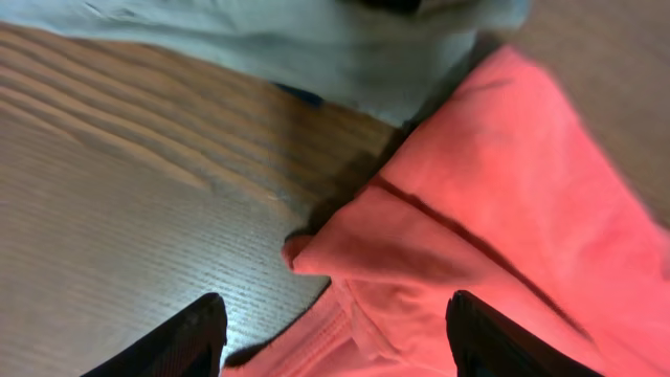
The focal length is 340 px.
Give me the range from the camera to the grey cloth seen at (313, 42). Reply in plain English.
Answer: The depth of the grey cloth seen at (313, 42) is 161 mm.
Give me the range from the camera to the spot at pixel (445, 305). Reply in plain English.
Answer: The depth of the spot at pixel (445, 305) is 185 mm.
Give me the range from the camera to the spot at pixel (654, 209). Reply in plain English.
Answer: The depth of the spot at pixel (654, 209) is 238 mm.
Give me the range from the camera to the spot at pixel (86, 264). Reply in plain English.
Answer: The depth of the spot at pixel (86, 264) is 194 mm.
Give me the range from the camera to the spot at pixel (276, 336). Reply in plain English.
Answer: The depth of the spot at pixel (276, 336) is 208 mm.
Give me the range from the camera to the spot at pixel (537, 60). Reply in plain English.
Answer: The depth of the spot at pixel (537, 60) is 226 mm.
